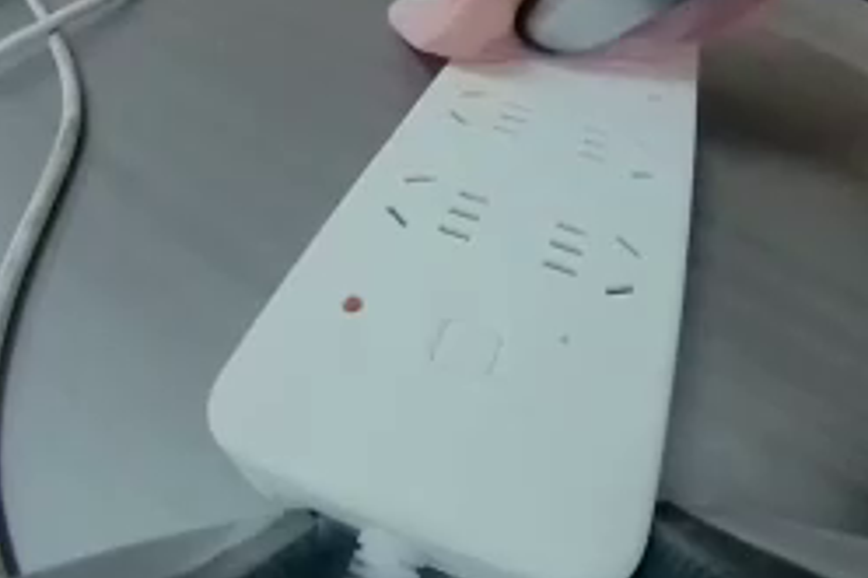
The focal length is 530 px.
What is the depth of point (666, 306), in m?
0.117
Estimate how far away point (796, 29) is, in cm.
30.2
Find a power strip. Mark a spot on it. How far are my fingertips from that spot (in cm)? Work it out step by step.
Where the fingertips would meet: pixel (520, 500), depth ≈ 11.0 cm
Power strip: pixel (453, 376), depth ≈ 10.0 cm
Ahead = object depth - fingertip depth = 10.0 - 11.0 = -1.0 cm
Right of the fingertips ≈ -1.4 cm
Down from the fingertips ≈ -3.0 cm
Total distance = √(ahead² + right² + down²) = √((-1.0)² + (-1.4)² + (-3.0)²) = 3.5 cm
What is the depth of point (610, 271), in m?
0.121
